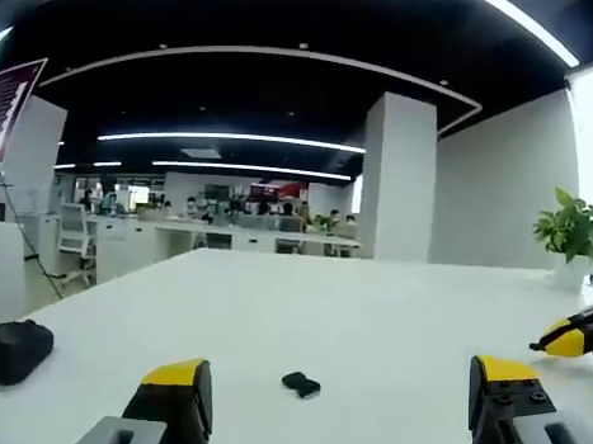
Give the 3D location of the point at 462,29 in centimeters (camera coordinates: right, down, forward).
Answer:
(132.6, -169.5, 152.2)

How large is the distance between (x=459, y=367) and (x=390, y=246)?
2.781 m

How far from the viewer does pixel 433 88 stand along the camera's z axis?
2.475 metres

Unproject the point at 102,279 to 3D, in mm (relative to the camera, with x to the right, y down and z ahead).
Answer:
(-2148, 571, 2325)

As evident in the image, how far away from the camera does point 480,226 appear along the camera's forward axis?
8.692 ft

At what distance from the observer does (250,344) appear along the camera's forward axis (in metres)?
0.276

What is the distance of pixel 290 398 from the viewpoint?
0.589 feet

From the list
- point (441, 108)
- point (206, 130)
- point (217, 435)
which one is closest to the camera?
point (217, 435)

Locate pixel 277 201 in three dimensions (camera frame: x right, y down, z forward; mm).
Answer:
(-360, -392, 5043)

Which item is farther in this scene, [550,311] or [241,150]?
[241,150]

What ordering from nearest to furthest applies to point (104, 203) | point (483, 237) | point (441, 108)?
1. point (483, 237)
2. point (441, 108)
3. point (104, 203)

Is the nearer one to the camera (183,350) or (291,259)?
(183,350)

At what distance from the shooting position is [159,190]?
5.014m

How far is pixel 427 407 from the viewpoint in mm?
158

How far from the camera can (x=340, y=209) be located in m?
5.117

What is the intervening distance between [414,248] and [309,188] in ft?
8.991

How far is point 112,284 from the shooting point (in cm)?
41.3

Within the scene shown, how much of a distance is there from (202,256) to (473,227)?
10.346ft

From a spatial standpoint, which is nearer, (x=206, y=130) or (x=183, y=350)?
(x=183, y=350)

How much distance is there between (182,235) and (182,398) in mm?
3080

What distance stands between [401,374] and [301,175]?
5.006m

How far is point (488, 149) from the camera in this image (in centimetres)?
256.1

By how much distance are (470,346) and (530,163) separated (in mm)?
2755
